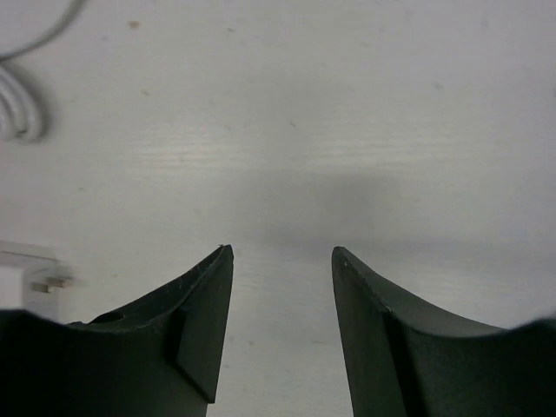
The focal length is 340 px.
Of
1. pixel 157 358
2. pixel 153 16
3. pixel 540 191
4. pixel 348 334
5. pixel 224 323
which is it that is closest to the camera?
pixel 157 358

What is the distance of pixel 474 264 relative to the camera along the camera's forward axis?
20.8cm

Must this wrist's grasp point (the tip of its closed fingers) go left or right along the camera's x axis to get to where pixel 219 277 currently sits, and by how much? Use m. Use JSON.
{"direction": "left", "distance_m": 0.021}

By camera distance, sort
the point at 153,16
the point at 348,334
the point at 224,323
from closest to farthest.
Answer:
the point at 348,334 → the point at 224,323 → the point at 153,16

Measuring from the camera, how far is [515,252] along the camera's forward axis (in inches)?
7.99

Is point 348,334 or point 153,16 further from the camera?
point 153,16

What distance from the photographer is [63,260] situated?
26.5cm

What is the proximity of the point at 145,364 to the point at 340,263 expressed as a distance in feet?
0.264

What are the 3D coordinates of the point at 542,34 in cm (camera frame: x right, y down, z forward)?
(14.5, -10.1, 19.0)

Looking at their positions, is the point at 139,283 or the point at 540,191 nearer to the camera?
the point at 540,191

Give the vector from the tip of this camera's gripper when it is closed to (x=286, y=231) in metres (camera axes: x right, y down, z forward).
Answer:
(0.002, -0.006, 0.079)

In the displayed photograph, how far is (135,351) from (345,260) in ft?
0.270

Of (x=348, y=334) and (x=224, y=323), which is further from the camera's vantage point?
(x=224, y=323)

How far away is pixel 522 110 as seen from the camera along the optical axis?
0.195 m

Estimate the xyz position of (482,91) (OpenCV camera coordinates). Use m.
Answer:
(0.116, -0.072, 0.198)

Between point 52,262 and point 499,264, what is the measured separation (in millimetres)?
316

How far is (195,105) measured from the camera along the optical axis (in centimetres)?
23.2

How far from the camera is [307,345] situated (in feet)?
0.766

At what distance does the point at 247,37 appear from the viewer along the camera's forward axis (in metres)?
0.221

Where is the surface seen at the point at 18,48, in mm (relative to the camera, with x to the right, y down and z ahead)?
(-198, -123, 251)

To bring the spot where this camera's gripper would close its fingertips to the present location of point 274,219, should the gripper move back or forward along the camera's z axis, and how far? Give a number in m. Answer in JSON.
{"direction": "forward", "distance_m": 0.080}

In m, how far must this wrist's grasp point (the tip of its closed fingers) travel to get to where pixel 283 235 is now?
0.080

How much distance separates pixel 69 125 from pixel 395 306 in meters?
0.268

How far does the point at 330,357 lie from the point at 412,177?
0.429ft

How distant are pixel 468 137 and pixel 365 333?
0.163 meters

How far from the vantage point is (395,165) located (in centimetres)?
21.1

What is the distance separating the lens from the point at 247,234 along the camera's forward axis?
0.768 ft
